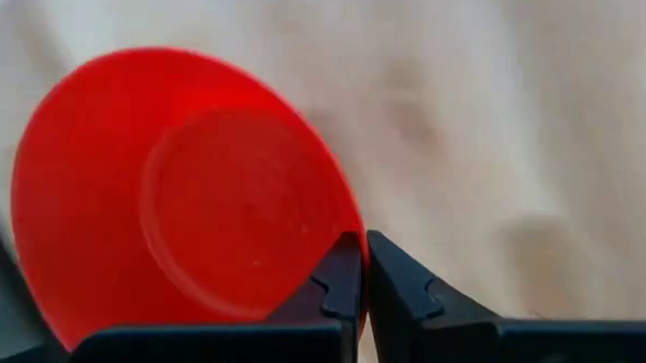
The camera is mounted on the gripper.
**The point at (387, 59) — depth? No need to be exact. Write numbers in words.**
Eighteen centimetres

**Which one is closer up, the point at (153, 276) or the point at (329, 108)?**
The point at (153, 276)

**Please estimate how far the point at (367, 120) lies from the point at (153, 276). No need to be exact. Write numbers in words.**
Twelve centimetres

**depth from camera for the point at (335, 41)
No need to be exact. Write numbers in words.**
Eighteen centimetres

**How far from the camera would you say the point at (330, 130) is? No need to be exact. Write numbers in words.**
Nineteen centimetres

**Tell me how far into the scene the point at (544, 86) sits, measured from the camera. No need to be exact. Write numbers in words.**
Seventeen centimetres

